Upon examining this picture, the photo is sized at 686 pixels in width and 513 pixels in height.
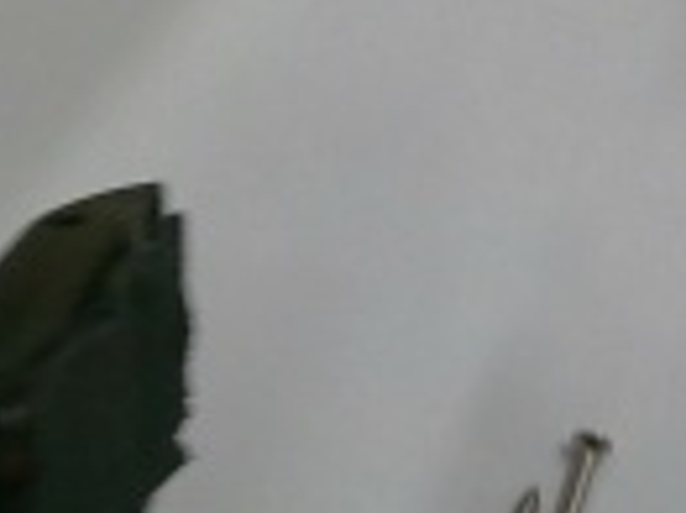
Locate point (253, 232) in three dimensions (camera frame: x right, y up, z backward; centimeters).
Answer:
(-1.6, 0.4, -21.0)

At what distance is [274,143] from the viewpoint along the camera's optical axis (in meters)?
0.222

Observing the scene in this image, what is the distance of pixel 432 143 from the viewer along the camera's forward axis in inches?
8.83

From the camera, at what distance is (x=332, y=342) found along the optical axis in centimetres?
19.7

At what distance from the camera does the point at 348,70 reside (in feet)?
0.771

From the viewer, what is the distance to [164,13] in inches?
9.51

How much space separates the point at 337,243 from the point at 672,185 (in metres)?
0.068

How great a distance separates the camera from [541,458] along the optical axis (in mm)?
186

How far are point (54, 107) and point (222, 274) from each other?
0.052 meters

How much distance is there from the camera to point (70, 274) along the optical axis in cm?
8.6

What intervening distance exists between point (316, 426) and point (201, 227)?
0.045 m

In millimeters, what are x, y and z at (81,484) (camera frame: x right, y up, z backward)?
(-18, -15, -78)

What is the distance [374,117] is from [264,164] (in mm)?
25

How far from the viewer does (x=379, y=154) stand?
22.2cm

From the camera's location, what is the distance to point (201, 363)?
19.3 cm

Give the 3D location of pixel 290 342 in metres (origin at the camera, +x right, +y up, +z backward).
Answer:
(-0.009, -0.015, -0.197)

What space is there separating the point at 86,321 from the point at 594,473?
0.124 metres
